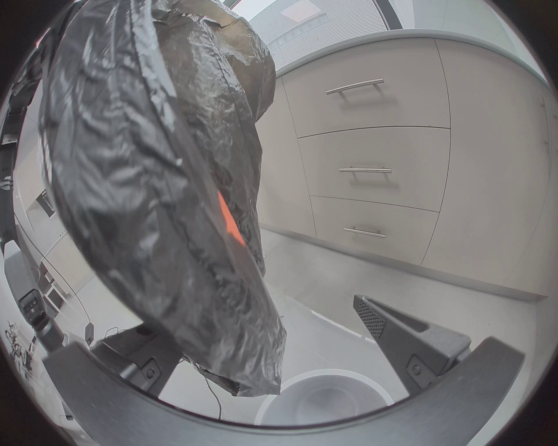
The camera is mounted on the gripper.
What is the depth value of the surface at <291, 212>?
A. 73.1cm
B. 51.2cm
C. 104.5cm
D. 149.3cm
A
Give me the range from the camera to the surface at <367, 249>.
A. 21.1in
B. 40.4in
A
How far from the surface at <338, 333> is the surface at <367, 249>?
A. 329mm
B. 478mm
A
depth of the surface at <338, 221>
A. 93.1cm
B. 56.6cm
B
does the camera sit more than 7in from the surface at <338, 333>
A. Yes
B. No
A
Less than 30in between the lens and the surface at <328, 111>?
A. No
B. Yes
B
